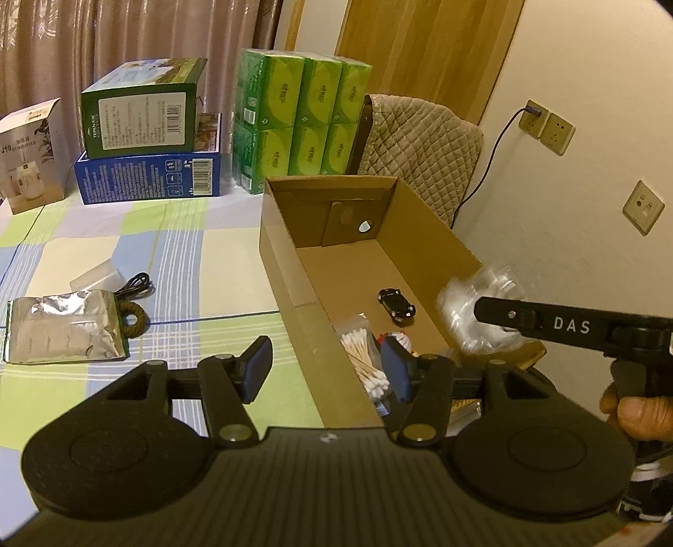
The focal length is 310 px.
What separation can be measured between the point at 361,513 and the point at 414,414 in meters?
0.032

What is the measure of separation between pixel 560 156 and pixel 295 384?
0.787 m

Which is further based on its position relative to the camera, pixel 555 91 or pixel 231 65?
pixel 231 65

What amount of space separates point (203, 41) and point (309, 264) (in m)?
1.249

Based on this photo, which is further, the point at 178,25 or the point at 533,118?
the point at 178,25

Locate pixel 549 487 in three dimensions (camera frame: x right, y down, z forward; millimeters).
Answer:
(40, 40, 35)

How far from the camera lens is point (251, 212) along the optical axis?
0.540 metres

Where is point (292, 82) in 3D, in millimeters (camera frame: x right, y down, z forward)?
(-60, -311, 464)

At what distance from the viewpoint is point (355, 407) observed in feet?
0.727

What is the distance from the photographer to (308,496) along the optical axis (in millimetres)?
43

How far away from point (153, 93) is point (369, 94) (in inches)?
18.58

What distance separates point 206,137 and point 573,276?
882 mm

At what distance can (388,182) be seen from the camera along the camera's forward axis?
0.462 metres

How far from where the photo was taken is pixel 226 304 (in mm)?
392

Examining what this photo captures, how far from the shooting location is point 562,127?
0.564 metres

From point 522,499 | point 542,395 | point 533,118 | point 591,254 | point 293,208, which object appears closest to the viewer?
point 522,499

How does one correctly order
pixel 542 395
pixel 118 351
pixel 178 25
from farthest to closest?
pixel 178 25 → pixel 118 351 → pixel 542 395

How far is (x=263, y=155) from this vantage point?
21.01 inches

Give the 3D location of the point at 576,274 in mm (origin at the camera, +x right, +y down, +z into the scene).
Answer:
(611, 20, 595)

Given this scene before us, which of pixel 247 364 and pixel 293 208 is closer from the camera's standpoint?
pixel 247 364

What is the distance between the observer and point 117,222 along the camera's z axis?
1.455 feet

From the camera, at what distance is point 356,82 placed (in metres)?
0.541

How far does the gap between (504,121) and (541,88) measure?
0.166 metres
